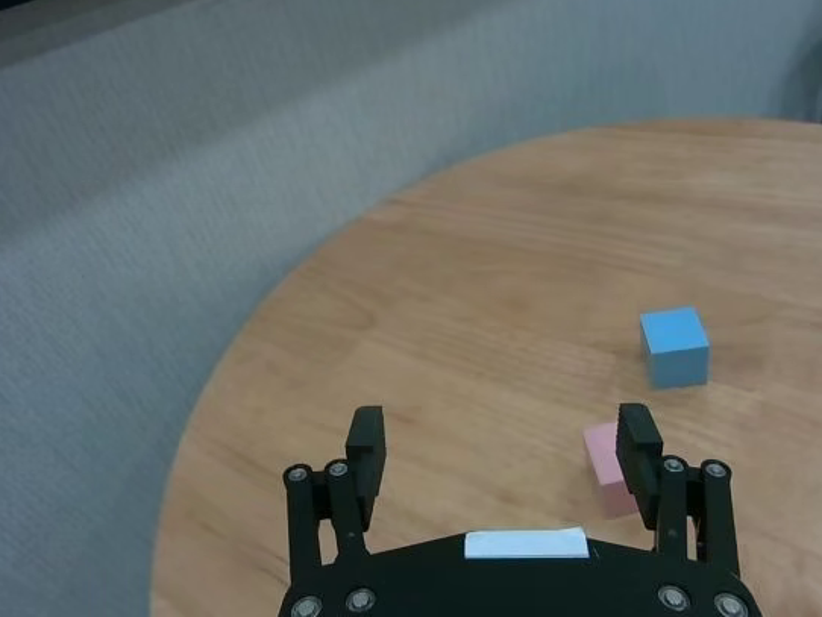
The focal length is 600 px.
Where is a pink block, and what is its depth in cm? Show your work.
Location: (599, 435)
Edge pixels: (598, 424), (620, 514)
Apparent span = sqrt((620 - 598)^2 + (514 - 424)^2) = 93 px
Physical span: about 4.0 cm
Depth = focal length * physical span / apparent span = 600 * 4.0 / 93 = 25.8 cm
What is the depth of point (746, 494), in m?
0.269
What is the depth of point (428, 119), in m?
0.549
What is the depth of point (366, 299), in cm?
43.6
